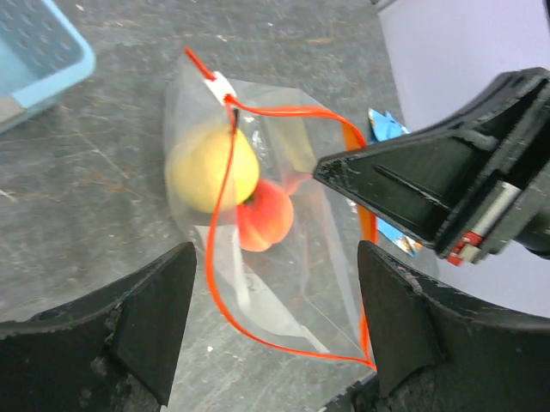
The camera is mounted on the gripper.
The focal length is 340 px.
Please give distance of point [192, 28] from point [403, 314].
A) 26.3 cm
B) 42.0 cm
B
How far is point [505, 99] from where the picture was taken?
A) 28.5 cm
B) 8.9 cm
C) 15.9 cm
C
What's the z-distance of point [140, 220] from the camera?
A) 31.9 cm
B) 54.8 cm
A
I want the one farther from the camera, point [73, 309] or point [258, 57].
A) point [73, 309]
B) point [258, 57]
B
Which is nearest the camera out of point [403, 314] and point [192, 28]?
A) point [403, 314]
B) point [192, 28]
A
